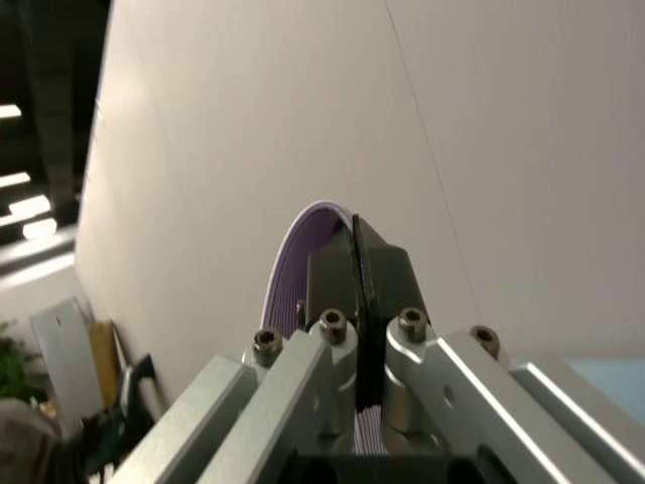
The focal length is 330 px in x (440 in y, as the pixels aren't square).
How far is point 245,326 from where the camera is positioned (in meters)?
1.27

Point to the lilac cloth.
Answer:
(301, 252)
